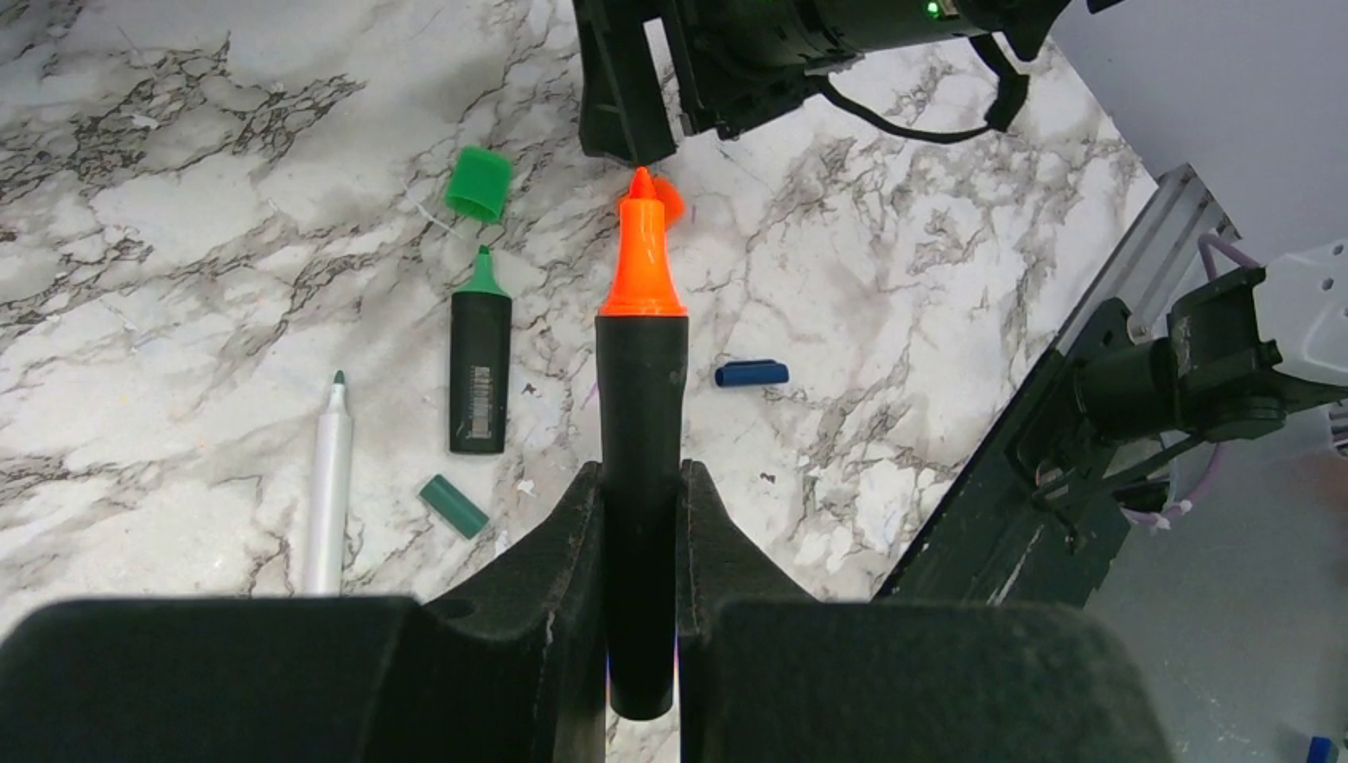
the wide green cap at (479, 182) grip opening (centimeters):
3
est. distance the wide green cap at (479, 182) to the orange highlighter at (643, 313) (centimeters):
25
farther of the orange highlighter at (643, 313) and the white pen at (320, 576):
white pen
